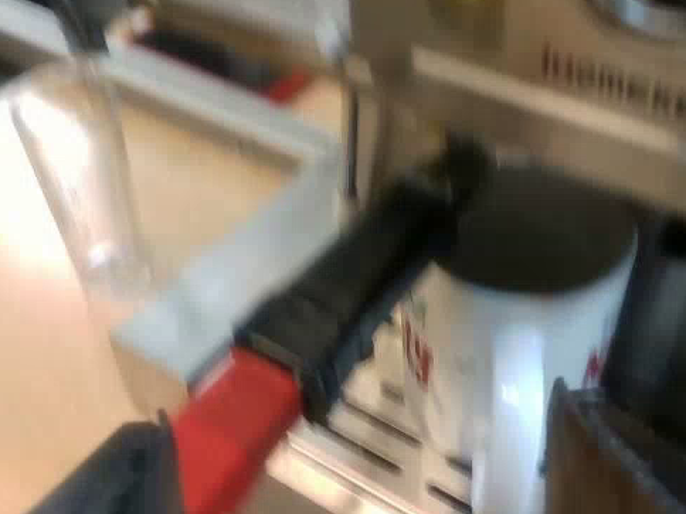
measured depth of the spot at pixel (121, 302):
488 millimetres
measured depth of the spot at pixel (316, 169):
496 millimetres
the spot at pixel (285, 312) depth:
214 millimetres
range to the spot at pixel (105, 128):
464 millimetres
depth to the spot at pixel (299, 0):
221 millimetres
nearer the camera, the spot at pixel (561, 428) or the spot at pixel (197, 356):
The spot at pixel (561, 428)
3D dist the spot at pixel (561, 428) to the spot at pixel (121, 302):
405 millimetres
